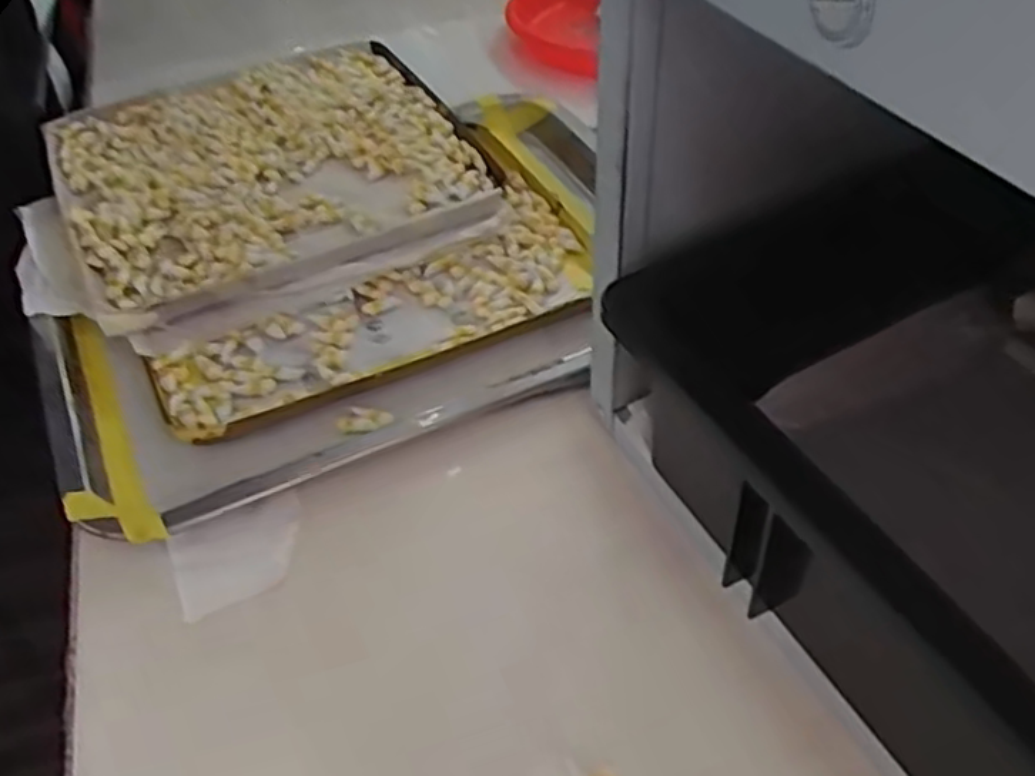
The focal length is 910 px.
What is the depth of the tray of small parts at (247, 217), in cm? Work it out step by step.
Edge pixels: (71, 259), (464, 128)
Real span ≈ 25.3 cm
Span in the image = sqrt((464 - 71)^2 + (259 - 128)^2) = 414 px
Depth = focal length * real span / span in the image = 910 * 25.3 / 414 = 55.6 cm
